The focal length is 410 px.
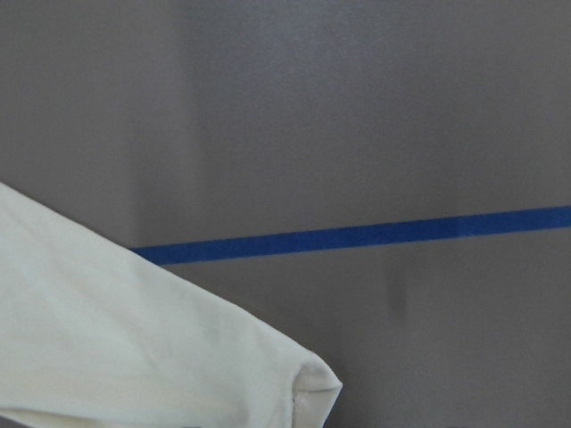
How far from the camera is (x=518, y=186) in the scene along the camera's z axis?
19.1 centimetres

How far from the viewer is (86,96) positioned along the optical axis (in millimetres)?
207

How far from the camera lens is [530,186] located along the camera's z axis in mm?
191

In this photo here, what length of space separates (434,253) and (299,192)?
0.230ft

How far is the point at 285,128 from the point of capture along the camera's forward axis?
200mm

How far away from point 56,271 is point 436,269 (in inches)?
7.34

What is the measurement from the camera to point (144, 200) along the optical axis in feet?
0.676

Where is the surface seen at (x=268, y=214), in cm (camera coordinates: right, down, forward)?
(-0.9, 0.1, 20.1)

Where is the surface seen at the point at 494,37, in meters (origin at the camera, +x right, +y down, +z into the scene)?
(0.096, -0.082, 0.191)

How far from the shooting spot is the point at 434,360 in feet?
0.643

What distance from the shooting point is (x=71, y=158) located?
0.685 feet

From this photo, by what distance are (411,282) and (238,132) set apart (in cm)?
11.0

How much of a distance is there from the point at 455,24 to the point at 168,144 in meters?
0.148

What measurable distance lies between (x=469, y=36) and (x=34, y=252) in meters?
0.236

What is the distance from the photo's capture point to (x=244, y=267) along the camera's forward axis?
203 millimetres

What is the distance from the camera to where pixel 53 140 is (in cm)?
20.9

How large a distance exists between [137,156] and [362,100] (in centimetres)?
11.4

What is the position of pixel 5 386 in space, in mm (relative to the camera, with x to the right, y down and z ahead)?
(-138, 86, 201)
